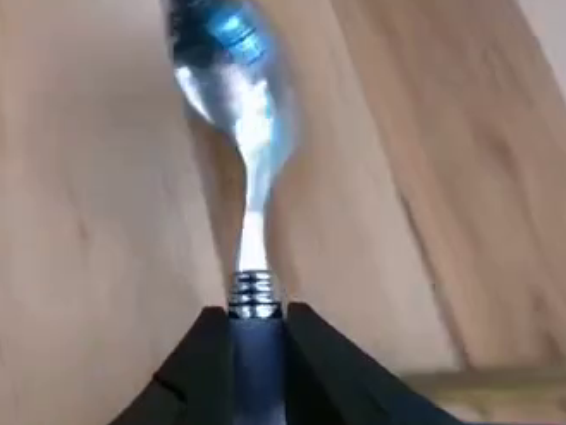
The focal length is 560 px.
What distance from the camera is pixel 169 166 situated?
0.137m

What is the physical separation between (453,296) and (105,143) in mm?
90

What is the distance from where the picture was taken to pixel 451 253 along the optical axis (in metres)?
0.131

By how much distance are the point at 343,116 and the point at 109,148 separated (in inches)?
2.33

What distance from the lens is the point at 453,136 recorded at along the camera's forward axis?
0.140m

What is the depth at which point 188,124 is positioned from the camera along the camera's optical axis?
0.463 feet

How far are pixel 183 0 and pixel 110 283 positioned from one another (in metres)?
0.071

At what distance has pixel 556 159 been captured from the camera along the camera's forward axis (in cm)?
13.8

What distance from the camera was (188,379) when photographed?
7.1cm

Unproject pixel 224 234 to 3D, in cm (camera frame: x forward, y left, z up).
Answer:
(13.2, 1.4, -0.5)

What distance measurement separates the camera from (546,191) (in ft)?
0.445

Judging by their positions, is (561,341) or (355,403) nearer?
(355,403)

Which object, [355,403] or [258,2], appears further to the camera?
[258,2]

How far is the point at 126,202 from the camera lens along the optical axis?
13.4 cm

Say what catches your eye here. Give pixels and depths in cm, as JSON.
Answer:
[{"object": "slim shiny silver spoon", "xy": [229, 73], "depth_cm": 12.7}]

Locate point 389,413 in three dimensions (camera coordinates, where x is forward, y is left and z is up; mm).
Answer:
(66, -12, -23)

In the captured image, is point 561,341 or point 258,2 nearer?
point 561,341

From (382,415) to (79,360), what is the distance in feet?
0.266
